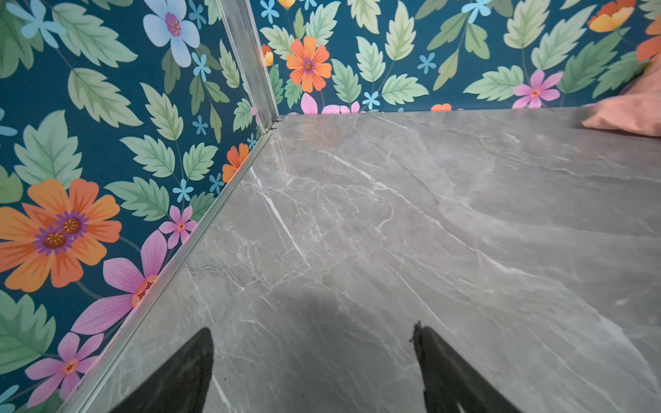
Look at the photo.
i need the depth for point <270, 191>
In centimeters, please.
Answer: It's roughly 32.4 centimeters from the lens.
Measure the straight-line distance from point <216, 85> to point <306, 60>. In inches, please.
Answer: I get 6.6 inches.
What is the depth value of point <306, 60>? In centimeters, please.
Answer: About 43.1 centimeters.
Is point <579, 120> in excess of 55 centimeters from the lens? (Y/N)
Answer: N
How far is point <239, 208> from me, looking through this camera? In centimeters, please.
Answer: I'd estimate 31.0 centimeters.
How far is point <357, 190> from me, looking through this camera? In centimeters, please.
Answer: 29.4 centimeters, roughly.
